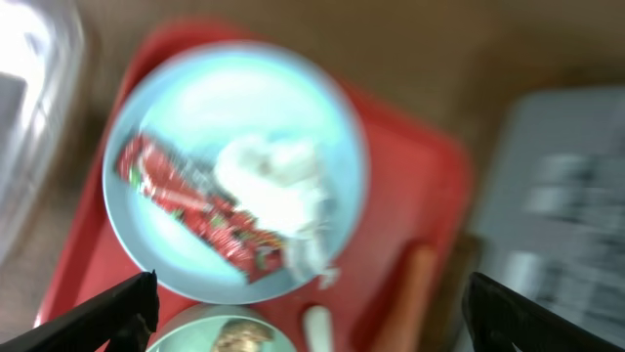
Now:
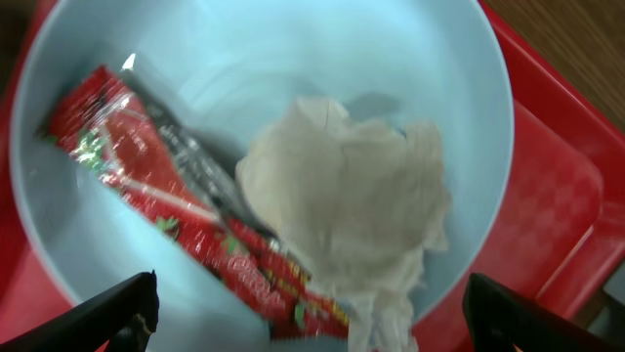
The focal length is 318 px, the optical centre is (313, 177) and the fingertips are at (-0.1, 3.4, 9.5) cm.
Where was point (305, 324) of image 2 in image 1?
[265, 267]
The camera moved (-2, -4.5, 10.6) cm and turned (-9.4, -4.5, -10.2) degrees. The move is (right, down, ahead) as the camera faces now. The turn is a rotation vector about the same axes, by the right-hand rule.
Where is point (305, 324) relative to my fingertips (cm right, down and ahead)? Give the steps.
Same point in image 1: (265, 267)
Lens distortion: small
Corrected for the turn = (265, 267) rotated by (9.4, 4.5, 10.2) degrees = (281, 205)
Parallax in y = 205 − 324 = -119 px
Pixels from centre = 205 − 177 = 28 px
Depth = (focal length × move down − pixels from centre × move ahead) ÷ parallax = (318 × (-4.5) − 28 × 10.6) ÷ (-119) = (-1431 − 296.8) ÷ (-119) = -1727.8 ÷ (-119) = 14.5 cm
Right of the camera = (x − centre x) × depth ÷ focal length = (305 − 313) × 14.5 ÷ 318 = -0.4 cm
Down from the camera = (y − centre y) × depth ÷ focal length = (324 − 177) × 14.5 ÷ 318 = 6.7 cm
From the fingertips = (right, down, depth) − fingertips = (-0.4, 6.7, 14.5) − (-0.1, 3.4, 9.5) = (-0.3, 3.3, 5.0) cm
Would closing now pinch that exact spot? no
